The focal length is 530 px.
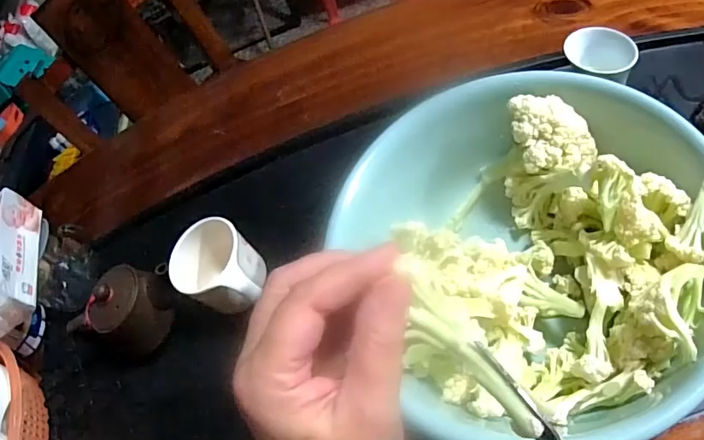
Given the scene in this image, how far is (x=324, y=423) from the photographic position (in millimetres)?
202

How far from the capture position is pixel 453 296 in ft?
1.22

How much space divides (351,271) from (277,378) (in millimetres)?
53

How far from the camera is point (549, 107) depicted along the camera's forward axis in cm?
39.8

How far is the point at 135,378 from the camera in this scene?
53.9cm

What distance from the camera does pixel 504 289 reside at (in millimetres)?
366

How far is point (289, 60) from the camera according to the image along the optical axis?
69.4cm

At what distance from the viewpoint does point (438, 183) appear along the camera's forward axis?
465 mm

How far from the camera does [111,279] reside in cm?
50.4

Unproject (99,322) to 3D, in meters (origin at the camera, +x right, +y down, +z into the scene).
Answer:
(-0.263, 0.089, 0.494)

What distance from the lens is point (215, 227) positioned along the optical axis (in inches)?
20.64

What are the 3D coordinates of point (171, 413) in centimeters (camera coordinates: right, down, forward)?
(-19.3, 18.7, 49.7)

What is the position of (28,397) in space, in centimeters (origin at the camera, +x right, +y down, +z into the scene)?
(-39.2, 17.5, 51.2)
